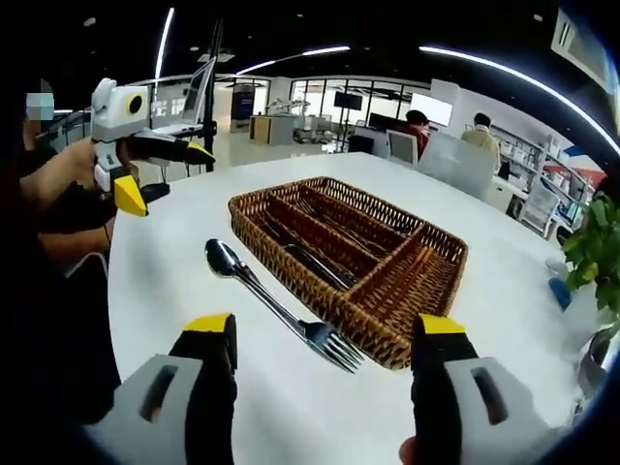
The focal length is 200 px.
In this image, the depth of the spot at pixel (453,95) is roughly 3.158 metres.
The distance between the lens and the spot at pixel (359,263) is 0.265 metres.
The spot at pixel (410,216) lies at roughly 0.364 metres from the camera.
The spot at pixel (245,128) lies at roughly 5.267 metres from the camera.
From where the picture was taken, the spot at pixel (299,161) is about 0.781 metres away.
